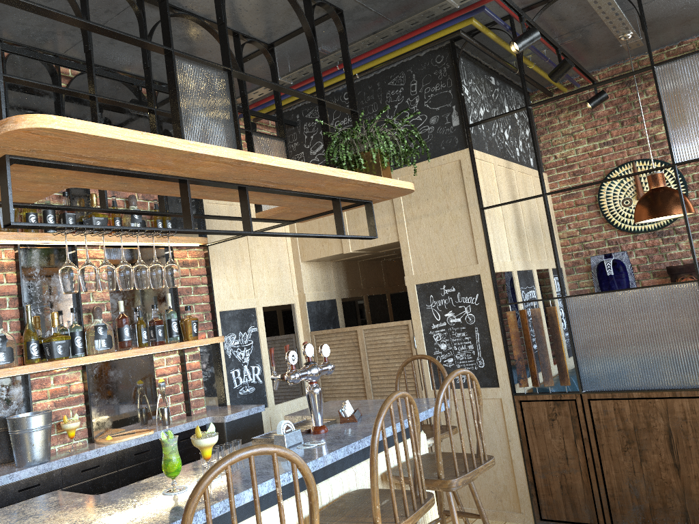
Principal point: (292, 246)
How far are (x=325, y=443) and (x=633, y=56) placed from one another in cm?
449

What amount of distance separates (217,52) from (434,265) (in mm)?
2118

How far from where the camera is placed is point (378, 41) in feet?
12.6

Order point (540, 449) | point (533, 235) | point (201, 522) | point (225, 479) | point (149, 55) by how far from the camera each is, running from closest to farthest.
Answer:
point (201, 522) < point (225, 479) < point (149, 55) < point (540, 449) < point (533, 235)

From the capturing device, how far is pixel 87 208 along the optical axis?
2.69 metres

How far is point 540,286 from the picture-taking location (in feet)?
15.9

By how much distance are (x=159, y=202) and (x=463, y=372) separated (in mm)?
1690

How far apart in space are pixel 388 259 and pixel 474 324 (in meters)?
2.01

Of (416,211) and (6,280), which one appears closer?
(6,280)

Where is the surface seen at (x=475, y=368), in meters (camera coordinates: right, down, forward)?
(1.26, 0.84, 4.15)

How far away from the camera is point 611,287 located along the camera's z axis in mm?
5112

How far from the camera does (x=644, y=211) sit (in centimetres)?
407

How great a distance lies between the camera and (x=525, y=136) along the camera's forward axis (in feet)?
17.5

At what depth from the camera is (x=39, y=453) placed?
2.99 meters

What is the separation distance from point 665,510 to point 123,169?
3502 millimetres

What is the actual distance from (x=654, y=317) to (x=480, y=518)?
1.66 meters

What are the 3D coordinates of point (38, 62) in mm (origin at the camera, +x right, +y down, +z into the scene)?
(-1537, -1113, 3637)

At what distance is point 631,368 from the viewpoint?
11.7ft

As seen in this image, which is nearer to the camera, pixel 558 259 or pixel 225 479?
pixel 225 479

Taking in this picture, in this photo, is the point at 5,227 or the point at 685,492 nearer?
the point at 5,227

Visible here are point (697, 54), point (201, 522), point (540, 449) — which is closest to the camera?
point (201, 522)

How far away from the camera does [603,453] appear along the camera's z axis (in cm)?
363

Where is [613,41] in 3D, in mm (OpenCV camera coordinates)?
(2511, -1609, 4714)
